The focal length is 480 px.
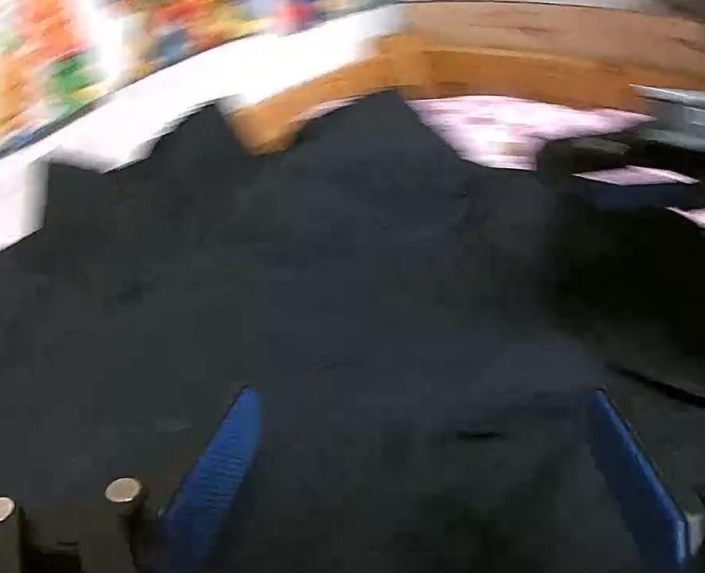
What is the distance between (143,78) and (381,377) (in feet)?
1.662

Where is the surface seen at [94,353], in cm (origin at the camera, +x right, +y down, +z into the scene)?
(-17.2, 4.5, 28.6)

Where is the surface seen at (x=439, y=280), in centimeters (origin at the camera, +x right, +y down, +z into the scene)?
(5.2, -0.4, 28.4)

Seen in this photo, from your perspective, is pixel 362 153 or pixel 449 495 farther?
pixel 362 153

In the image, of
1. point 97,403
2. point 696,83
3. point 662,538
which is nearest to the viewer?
point 662,538

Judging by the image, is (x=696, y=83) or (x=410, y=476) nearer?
(x=410, y=476)

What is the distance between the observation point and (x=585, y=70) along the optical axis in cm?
50.1

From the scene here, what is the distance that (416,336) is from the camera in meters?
0.254

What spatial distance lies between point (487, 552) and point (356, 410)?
0.301 feet

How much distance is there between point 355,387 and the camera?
0.236 metres

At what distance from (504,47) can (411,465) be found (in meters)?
0.600

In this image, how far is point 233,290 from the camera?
32.4 centimetres

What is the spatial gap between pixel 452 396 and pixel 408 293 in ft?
0.266

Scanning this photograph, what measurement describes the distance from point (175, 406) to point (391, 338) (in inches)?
4.95

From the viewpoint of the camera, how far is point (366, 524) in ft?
0.570

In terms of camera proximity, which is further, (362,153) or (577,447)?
(362,153)

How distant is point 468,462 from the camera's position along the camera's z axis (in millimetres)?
187

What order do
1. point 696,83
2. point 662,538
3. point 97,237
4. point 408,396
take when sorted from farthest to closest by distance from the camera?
1. point 696,83
2. point 97,237
3. point 408,396
4. point 662,538

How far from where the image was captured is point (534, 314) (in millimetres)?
243

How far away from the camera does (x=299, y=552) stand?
0.168 m

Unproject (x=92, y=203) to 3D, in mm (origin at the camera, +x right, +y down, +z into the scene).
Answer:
(-233, -68, 380)

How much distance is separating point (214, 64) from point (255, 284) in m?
0.409

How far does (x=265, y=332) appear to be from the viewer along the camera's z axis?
0.930 feet
